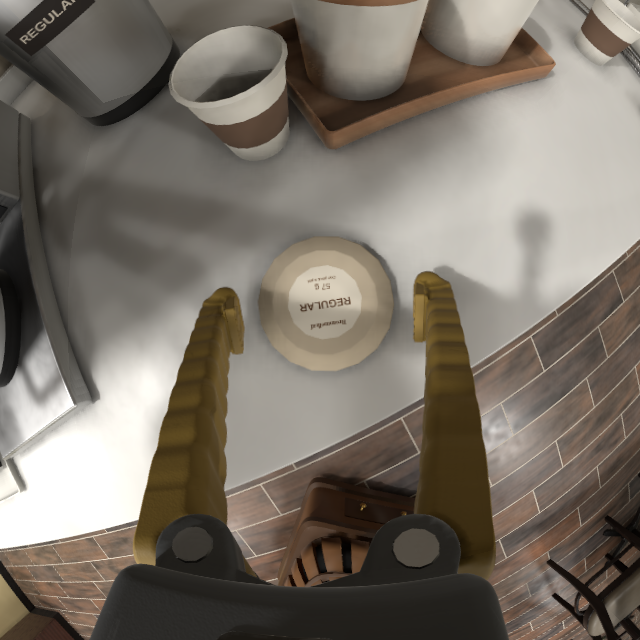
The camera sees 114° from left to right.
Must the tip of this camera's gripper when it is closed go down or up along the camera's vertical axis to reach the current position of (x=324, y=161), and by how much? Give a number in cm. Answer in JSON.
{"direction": "up", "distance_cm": 12.9}

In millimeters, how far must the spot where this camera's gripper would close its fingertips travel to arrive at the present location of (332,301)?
8

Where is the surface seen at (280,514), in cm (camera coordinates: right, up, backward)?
(-16.1, -79.4, -114.0)

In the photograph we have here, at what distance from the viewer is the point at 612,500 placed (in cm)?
102.3

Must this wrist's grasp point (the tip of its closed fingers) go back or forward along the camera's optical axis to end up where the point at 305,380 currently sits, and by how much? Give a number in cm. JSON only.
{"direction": "forward", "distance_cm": 2.8}

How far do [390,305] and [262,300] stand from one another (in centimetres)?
10.0

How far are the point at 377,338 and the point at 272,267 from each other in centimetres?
9.9

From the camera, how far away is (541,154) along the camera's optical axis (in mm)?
246

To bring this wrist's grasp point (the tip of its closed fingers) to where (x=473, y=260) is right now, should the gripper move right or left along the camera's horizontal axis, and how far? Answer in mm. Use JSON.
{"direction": "right", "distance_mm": 127}

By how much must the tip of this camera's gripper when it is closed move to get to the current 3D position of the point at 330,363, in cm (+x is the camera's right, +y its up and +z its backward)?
(0.3, -4.4, -1.0)

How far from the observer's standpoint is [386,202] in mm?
257

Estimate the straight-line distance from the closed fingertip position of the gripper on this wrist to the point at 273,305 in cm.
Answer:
4.1

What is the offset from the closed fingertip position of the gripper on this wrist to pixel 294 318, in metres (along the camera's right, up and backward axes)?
(-0.024, -0.010, -0.008)

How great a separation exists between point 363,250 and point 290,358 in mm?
102

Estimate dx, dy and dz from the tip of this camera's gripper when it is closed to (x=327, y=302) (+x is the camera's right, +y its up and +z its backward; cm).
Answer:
(0.1, 0.2, -0.6)

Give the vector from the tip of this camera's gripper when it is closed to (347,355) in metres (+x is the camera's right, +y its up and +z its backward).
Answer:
(0.016, -0.038, -0.008)

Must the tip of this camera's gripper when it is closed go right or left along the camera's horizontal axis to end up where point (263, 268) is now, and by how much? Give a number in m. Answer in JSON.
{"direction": "left", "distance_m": 0.052}

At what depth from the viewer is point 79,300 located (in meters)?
0.278

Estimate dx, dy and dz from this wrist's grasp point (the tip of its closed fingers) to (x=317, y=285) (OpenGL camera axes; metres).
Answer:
(-0.007, 0.015, -0.007)

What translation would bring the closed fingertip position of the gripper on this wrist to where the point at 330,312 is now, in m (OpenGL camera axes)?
(0.003, -0.005, -0.006)
